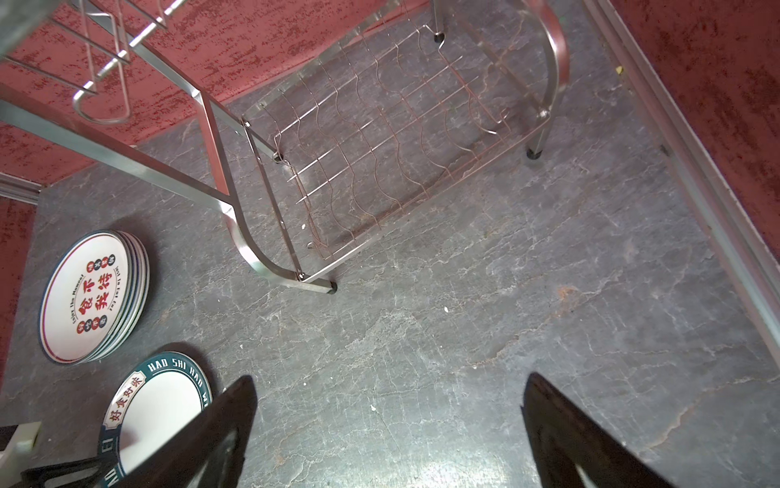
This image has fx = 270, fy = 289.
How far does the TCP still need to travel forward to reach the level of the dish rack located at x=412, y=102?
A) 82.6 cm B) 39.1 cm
B
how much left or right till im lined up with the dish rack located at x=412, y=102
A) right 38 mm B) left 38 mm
A
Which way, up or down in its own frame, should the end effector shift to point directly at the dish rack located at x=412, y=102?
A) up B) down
A
